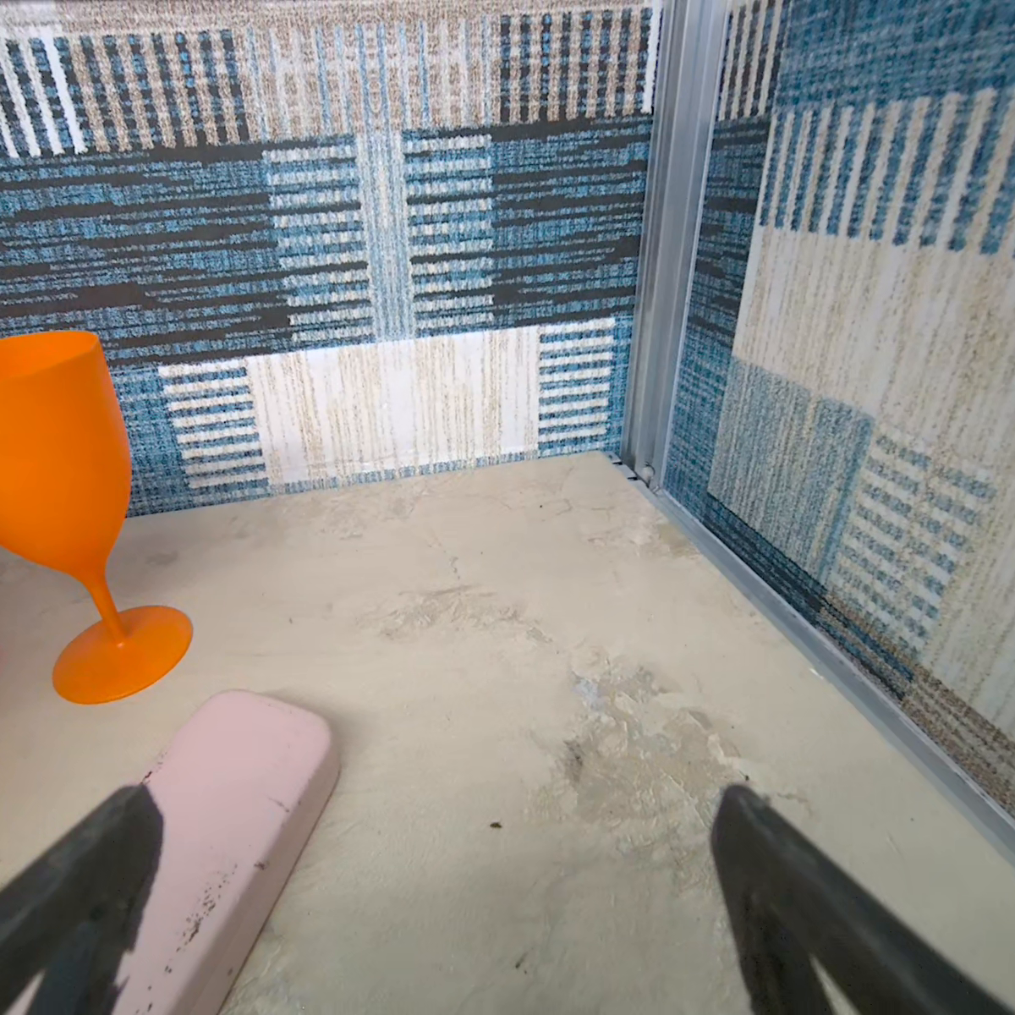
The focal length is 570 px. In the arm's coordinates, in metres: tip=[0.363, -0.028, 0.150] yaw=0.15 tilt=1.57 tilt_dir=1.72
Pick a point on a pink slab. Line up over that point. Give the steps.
Pink slab: at (247, 770)
Where the gripper would land: below the image
Gap right in the image ≈ -0.085 m
Gap up in the image ≈ 0.104 m
Image right, in the arm's axes = (cos(yaw), sin(yaw)) = (cos(0.15), sin(0.15)) = (0.989, 0.149)
Image up, in the arm's axes = (-sin(yaw), cos(yaw)) = (-0.149, 0.989)
Move = gap right × image right + gap up × image up = -0.085 × (0.989, 0.149) + 0.104 × (-0.149, 0.989) = (-0.100, 0.090) m
New position = tip + move = (0.363, -0.028) + (-0.100, 0.090) = (0.263, 0.062) m
Distance to move = √((-0.100)² + 0.090²) = 0.135 m
Lined up to begin with (within 0.02 m)? 0.135 ≥ 0.02, so no
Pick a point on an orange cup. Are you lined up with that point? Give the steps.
Orange cup: at (10, 407)
Where the gripper would land: below the image
Gap right in the image ≈ -0.171 m
Gap up in the image ≈ 0.159 m
Image right, in the arm's axes = (cos(yaw), sin(yaw)) = (cos(0.15), sin(0.15)) = (0.989, 0.149)
Image up, in the arm's axes = (-sin(yaw), cos(yaw)) = (-0.149, 0.989)
Move = gap right × image right + gap up × image up = -0.171 × (0.989, 0.149) + 0.159 × (-0.149, 0.989) = (-0.193, 0.132) m
New position = tip + move = (0.363, -0.028) + (-0.193, 0.132) = (0.170, 0.104) m
Distance to move = √((-0.193)² + 0.132²) = 0.234 m
Lined up (within 0.02 m)? 0.234 ≥ 0.02, so no
